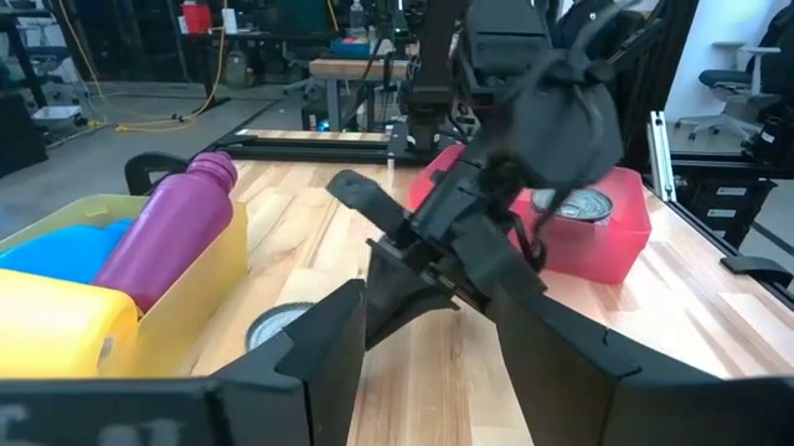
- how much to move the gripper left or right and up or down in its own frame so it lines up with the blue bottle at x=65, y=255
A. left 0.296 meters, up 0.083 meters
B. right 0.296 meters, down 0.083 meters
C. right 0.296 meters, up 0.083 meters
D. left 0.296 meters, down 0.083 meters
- D.
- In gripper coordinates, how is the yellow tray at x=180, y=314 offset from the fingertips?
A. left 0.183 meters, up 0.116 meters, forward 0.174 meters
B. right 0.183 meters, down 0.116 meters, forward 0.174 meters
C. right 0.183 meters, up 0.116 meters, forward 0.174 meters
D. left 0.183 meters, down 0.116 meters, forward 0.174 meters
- D.
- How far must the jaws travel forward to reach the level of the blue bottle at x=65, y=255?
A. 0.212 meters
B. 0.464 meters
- A.
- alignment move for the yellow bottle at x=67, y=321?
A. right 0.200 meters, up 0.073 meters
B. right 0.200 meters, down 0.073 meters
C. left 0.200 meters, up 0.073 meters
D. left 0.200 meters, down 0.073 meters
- D.
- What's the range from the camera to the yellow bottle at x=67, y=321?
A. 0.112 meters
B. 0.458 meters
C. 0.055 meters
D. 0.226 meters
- D.
